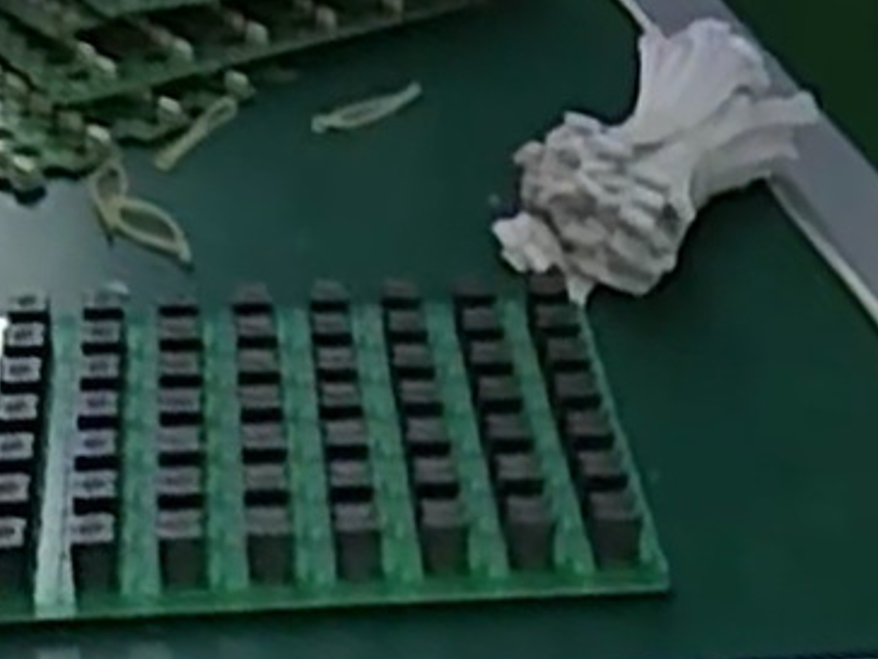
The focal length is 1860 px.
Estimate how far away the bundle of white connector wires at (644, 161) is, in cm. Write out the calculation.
Endpoints: (517, 272), (757, 44)
Physical span ≈ 10.5 cm
Apparent span = √((757 − 517)² + (272 − 44)²) = 331 px
Depth = focal length × physical span / apparent span = 1860 × 10.5 / 331 = 59.0 cm
